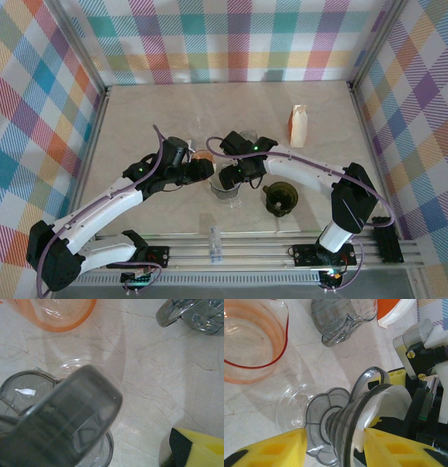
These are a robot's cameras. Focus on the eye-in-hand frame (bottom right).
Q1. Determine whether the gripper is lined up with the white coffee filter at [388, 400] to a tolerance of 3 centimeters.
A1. no

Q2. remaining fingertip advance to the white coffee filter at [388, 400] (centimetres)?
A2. about 3.6 centimeters

